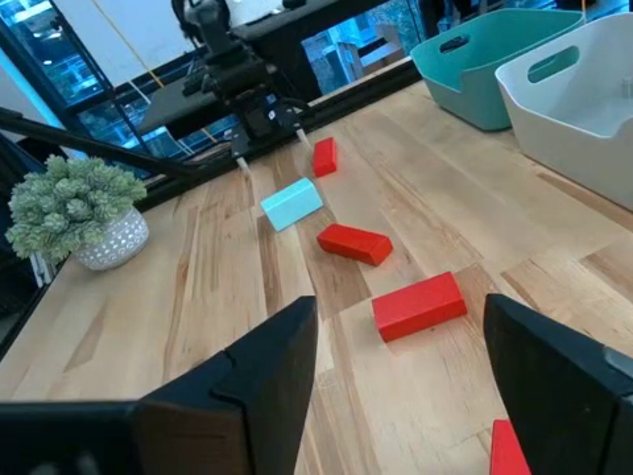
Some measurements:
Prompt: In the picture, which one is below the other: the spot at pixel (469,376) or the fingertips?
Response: the spot at pixel (469,376)

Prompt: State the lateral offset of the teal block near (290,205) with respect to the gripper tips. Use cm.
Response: left: 9.5

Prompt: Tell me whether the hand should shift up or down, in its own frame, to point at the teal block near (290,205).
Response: down

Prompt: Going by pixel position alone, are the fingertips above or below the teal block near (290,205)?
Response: below

